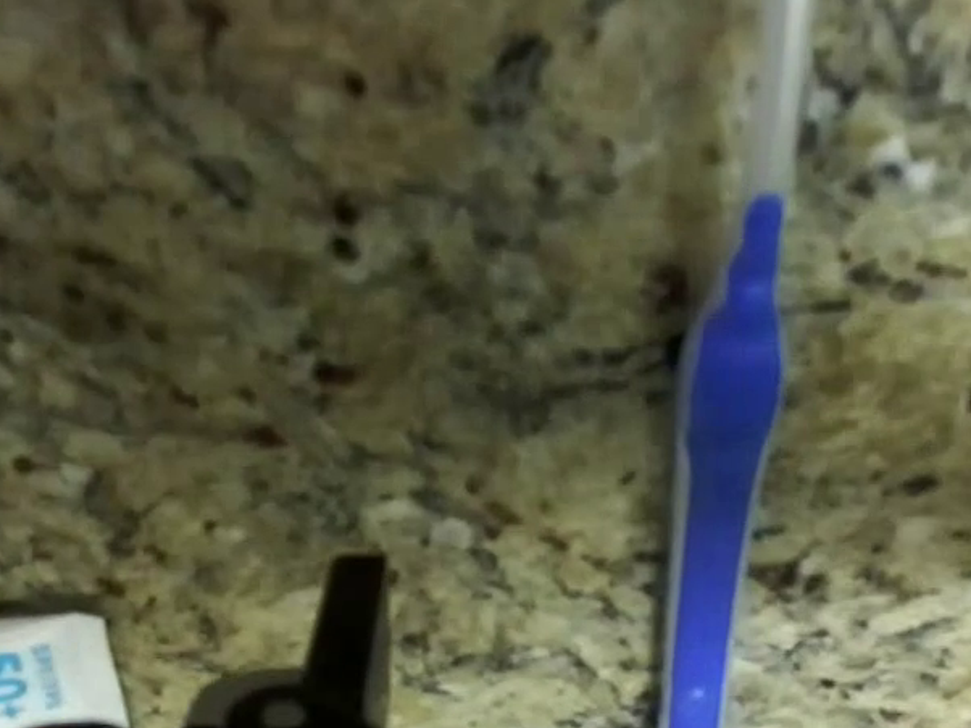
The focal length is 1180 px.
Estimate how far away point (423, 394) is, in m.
0.159
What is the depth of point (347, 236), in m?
0.142
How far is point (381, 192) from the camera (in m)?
0.138
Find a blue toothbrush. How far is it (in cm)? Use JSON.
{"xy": [731, 394], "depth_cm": 14.4}
